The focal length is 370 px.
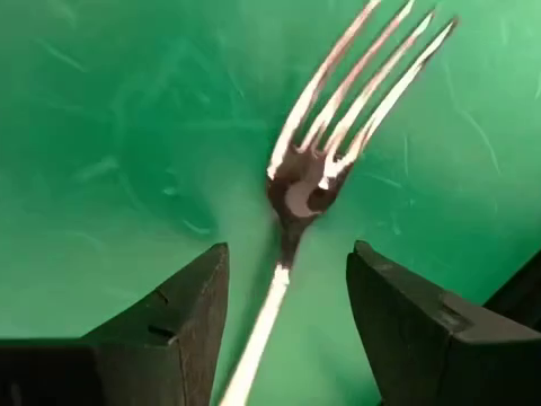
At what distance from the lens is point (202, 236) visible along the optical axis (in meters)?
0.11

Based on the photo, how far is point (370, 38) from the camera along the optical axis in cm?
9.8

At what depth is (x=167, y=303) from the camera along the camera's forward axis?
2.72 inches

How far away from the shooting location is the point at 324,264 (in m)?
0.12

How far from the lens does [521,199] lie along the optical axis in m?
0.13

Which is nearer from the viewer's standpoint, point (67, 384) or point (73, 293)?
point (67, 384)

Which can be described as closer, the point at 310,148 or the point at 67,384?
the point at 67,384

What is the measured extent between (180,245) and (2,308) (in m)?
0.06

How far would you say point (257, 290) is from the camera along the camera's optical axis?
0.402ft

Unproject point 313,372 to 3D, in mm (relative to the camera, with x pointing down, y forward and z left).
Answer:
(66, 144, -17)

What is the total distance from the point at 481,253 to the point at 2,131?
6.17 inches

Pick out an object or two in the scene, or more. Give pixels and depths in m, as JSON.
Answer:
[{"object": "fork", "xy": [337, 147], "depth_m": 0.107}]

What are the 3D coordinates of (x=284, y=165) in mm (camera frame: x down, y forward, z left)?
(-11, 106, -4)

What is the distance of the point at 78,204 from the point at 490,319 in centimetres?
9.9

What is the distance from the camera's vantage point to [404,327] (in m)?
0.07

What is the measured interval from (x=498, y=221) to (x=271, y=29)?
0.340 feet

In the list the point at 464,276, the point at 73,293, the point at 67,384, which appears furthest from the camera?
the point at 464,276

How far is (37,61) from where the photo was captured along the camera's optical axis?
0.09 meters
